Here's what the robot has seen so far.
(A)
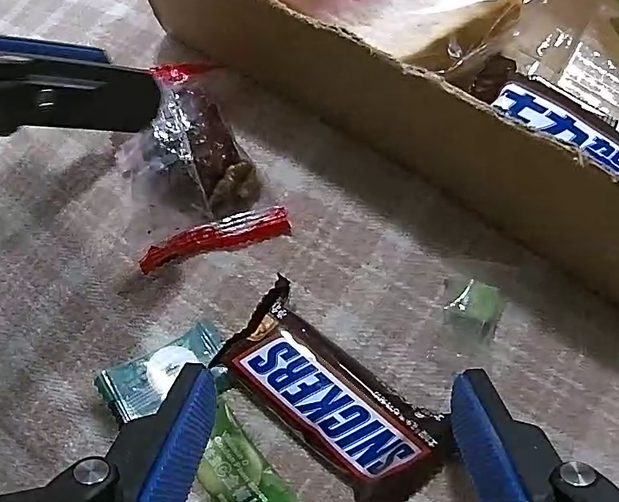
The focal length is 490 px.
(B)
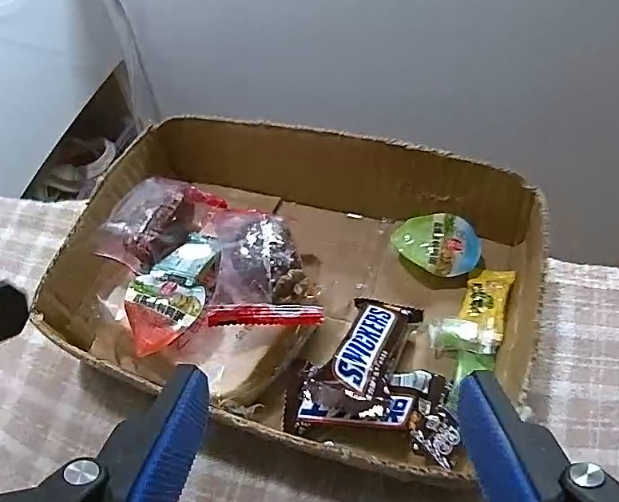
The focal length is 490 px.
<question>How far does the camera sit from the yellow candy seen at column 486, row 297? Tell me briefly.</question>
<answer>About 26.1 cm.</answer>
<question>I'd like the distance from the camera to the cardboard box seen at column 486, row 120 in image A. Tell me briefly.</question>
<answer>Approximately 11.3 cm.</answer>
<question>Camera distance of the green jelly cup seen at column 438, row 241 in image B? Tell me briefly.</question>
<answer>It's 27.3 cm away.</answer>
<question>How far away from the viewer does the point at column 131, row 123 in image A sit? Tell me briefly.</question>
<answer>That's 13.3 cm.</answer>
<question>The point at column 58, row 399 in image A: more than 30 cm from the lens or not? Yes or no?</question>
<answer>No</answer>
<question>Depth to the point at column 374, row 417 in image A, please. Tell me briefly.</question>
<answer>About 12.8 cm from the camera.</answer>
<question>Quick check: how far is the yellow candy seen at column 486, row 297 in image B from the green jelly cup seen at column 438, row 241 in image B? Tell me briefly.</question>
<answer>Approximately 4.2 cm.</answer>
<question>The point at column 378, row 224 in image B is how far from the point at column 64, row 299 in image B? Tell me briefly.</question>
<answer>Looks like 20.3 cm.</answer>
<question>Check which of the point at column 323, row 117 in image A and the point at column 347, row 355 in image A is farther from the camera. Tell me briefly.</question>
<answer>The point at column 323, row 117 in image A is the more distant one.</answer>
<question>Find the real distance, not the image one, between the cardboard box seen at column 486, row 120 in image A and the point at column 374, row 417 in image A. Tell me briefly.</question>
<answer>Somewhere around 8.3 cm.</answer>
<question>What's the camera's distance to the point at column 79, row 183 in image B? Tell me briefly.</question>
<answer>That's 77.0 cm.</answer>
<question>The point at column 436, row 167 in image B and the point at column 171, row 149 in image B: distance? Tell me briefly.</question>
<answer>About 18.3 cm.</answer>
